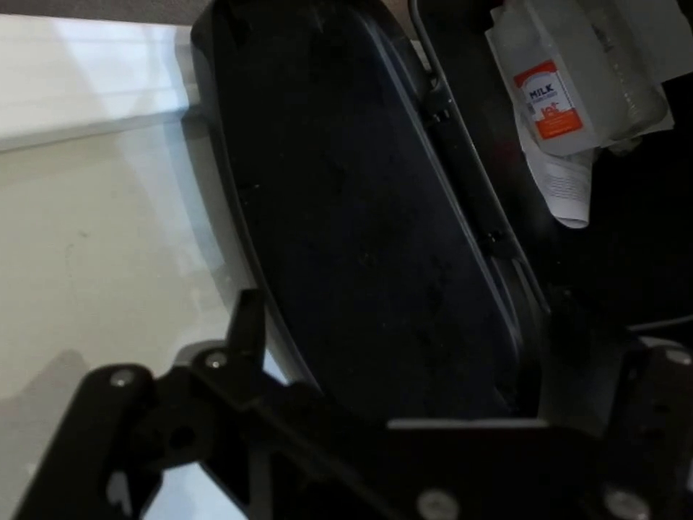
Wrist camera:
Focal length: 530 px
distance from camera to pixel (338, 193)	40.9 centimetres
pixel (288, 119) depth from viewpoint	36.8 centimetres
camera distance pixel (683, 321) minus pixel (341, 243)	10.1 centimetres
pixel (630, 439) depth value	8.7 centimetres
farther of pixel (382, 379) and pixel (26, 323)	pixel (382, 379)
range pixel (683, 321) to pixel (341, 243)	32.9 centimetres
